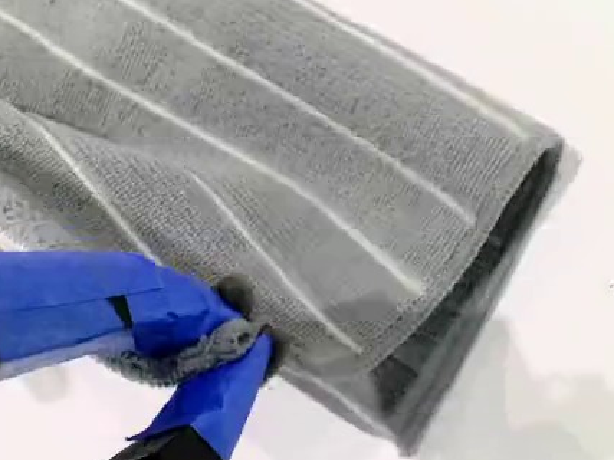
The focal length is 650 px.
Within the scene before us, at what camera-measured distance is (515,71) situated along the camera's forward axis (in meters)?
0.19

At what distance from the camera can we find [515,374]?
18.6cm

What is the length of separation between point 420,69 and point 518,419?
10.4 cm

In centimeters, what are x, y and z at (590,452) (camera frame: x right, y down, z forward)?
(7.8, 6.1, 17.5)

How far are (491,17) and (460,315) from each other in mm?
84

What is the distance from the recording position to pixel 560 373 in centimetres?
18.1

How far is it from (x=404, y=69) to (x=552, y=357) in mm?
92

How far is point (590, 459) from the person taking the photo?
174 millimetres

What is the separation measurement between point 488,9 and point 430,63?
0.068 ft

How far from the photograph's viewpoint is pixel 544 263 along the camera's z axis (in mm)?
185

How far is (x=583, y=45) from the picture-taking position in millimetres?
175

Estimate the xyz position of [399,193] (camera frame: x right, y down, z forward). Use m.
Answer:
(0.026, -0.010, 0.181)

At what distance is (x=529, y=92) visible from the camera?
0.18 metres

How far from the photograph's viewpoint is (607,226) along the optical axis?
0.18 meters

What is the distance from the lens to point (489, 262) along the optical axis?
186 mm

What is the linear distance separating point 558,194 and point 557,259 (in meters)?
0.02

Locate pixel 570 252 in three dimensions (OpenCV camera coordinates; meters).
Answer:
(0.074, 0.006, 0.183)
